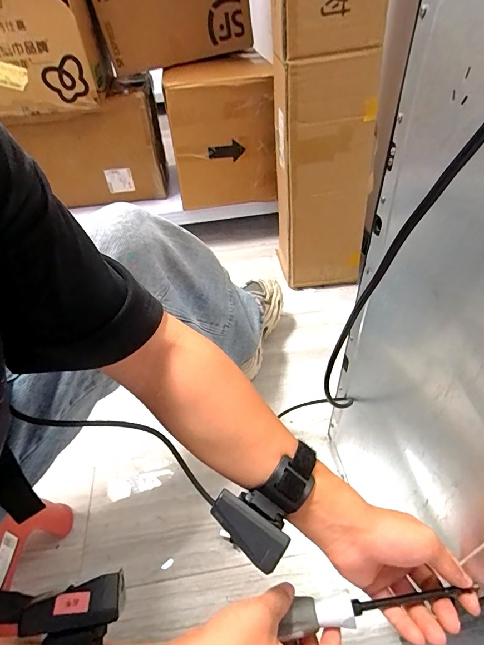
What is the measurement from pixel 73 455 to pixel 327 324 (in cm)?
66.8

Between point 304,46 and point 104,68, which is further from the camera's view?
point 104,68

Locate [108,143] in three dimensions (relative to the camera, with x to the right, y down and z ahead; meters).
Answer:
(-0.398, -0.534, 1.093)

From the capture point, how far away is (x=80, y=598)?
273 millimetres

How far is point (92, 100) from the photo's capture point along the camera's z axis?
3.079 feet

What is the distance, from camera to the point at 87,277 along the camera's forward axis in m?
0.276

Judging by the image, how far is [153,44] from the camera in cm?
98.8

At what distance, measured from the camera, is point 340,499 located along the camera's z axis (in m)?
0.313

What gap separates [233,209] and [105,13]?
0.581 meters

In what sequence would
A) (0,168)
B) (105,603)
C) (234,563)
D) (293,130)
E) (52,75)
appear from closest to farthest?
(0,168), (105,603), (234,563), (293,130), (52,75)

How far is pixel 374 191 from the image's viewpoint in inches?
36.79

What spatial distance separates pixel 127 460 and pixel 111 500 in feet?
0.239

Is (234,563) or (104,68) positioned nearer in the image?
(234,563)

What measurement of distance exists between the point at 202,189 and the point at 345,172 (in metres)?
0.426

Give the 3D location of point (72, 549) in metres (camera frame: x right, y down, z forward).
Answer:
(-0.286, 0.383, 0.618)

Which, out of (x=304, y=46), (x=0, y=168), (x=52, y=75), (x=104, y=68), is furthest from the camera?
(x=104, y=68)

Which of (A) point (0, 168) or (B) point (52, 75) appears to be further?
(B) point (52, 75)

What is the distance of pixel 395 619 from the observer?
312 mm

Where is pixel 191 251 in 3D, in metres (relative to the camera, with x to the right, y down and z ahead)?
(-0.077, -0.108, 0.559)

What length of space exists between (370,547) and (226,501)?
124 mm

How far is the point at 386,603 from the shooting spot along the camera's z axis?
0.322 meters

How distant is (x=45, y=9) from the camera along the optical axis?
811 mm

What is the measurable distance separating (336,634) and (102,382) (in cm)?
36.6
